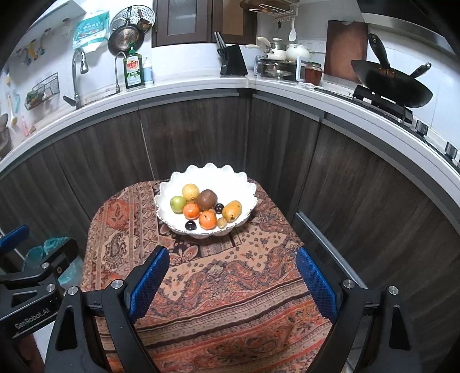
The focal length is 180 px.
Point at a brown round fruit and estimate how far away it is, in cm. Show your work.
Pixel: (206, 198)
Edge pixels: (198, 206), (215, 193)
Size in pixels = √((215 - 198)² + (206 - 193)²) = 21 px
Physical size ≈ 5.8 cm
Depth = focal length · physical size / size in pixels = 180 · 5.8 / 21 = 49.7 cm
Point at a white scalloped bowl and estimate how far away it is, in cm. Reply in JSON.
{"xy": [230, 185], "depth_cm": 56.2}
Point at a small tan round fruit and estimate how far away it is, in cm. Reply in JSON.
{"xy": [221, 222], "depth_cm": 45.1}
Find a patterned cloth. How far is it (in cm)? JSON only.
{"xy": [233, 306], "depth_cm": 31.2}
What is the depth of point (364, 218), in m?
0.345
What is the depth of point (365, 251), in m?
0.349
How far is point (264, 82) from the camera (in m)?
0.507
